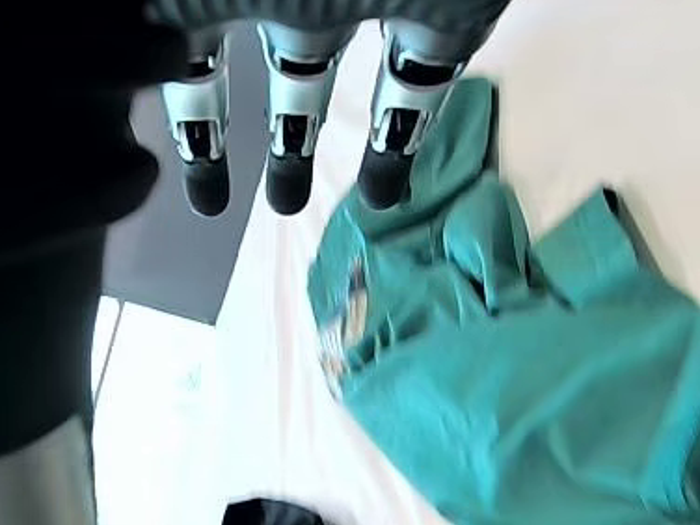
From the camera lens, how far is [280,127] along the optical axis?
175mm

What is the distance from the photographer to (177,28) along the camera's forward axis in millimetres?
65

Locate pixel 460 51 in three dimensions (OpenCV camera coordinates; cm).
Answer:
(2.0, -3.9, 11.7)

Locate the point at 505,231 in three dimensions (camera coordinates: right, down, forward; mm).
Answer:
(101, -18, 406)

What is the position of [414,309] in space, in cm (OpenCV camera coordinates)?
(4.8, 3.8, 45.2)

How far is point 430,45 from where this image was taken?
0.372 feet

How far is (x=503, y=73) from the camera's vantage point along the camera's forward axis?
475mm

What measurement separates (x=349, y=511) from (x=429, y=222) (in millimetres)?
275

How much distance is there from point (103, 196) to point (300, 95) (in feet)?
0.356

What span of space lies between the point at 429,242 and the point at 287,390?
12.77 inches

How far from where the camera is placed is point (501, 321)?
1.217ft

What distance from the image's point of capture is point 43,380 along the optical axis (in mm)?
65

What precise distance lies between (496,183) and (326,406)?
0.296 m

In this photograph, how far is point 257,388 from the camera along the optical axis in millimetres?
782

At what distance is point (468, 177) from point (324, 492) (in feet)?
1.108

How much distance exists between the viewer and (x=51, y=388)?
67mm

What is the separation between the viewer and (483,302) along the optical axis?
39.4 cm
